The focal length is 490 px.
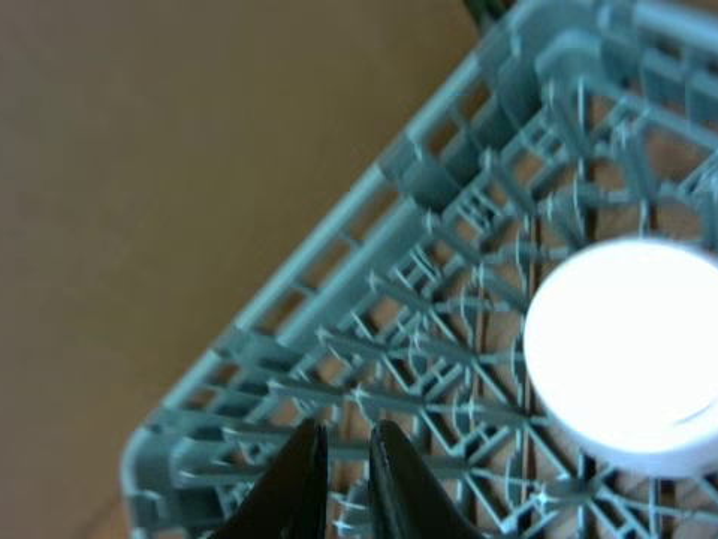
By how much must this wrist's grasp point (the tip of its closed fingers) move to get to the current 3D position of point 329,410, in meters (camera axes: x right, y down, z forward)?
(-0.021, 0.082, 0.306)

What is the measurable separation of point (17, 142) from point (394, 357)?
0.288m

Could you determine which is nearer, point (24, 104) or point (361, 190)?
point (24, 104)

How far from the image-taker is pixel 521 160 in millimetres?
375

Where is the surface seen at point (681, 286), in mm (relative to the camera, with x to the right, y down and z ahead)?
(138, 7, 211)

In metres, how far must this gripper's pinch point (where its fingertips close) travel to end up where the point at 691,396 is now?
0.176

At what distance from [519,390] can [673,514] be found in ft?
0.329

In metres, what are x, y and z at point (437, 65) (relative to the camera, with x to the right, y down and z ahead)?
(0.061, -0.159, 0.379)

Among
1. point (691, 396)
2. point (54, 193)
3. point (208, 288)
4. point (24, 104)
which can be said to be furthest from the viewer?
point (208, 288)

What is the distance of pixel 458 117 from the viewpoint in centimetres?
34.5

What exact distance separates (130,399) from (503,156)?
0.399 m

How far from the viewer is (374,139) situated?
1.301 ft

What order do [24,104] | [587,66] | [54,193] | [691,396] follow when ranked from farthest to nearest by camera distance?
[587,66]
[54,193]
[24,104]
[691,396]

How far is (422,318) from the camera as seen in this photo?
1.235ft

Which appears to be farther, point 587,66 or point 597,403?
point 587,66

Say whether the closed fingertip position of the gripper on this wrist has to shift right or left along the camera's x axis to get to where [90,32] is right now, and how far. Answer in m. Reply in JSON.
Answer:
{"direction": "left", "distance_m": 0.144}

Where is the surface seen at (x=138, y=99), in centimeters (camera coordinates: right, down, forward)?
(-13.5, -10.4, 29.2)

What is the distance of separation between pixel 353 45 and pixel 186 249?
0.197 m

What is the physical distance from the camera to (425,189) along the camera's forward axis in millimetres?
372

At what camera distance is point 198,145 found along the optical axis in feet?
1.079

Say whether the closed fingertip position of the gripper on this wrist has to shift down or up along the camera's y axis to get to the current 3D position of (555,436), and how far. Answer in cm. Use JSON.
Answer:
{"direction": "down", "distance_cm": 6.8}

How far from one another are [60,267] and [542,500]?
1.154 ft

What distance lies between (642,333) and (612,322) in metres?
0.012

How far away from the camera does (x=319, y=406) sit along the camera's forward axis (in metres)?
0.406

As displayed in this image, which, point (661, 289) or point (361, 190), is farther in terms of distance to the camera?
point (361, 190)

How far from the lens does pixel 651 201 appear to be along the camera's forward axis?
0.316m

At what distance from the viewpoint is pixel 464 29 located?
0.366 metres
